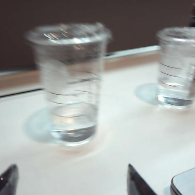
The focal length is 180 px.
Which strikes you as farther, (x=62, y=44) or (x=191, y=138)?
(x=191, y=138)

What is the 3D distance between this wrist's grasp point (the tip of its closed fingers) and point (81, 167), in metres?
0.139

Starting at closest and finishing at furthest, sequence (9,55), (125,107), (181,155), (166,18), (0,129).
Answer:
(181,155)
(0,129)
(125,107)
(9,55)
(166,18)

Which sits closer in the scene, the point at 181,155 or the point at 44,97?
the point at 181,155

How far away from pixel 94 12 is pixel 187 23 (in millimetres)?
364

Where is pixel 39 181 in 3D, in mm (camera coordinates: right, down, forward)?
(-65, 95, 207)

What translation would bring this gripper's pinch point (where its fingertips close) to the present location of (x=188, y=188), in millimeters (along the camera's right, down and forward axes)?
(95, 44, 75)

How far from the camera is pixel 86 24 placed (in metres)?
0.511

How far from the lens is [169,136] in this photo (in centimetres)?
27.5

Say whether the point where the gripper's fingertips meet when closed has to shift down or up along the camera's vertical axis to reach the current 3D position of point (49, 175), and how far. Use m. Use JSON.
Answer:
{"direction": "down", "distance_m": 0.053}

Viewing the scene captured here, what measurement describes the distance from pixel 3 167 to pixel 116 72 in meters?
0.370

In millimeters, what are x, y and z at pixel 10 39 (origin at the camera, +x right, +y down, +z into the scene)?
(-217, -143, 450)

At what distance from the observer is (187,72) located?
305 millimetres

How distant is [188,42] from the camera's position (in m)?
0.277

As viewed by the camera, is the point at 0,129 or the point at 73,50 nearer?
the point at 73,50

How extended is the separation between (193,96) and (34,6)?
1.310 feet

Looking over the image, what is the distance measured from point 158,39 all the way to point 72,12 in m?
0.322

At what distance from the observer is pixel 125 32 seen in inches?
22.83

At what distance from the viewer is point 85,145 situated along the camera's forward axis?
0.853 ft

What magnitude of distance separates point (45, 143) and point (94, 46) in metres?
0.157

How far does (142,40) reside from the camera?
0.624 m

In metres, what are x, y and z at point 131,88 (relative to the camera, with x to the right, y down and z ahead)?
(0.078, -0.022, 0.428)

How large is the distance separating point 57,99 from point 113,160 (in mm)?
104

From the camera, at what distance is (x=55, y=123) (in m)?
0.243

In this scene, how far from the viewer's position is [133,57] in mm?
637

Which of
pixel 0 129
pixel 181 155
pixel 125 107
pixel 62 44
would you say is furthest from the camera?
pixel 125 107

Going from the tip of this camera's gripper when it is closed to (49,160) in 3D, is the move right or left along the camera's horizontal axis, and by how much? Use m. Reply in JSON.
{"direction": "left", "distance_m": 0.048}
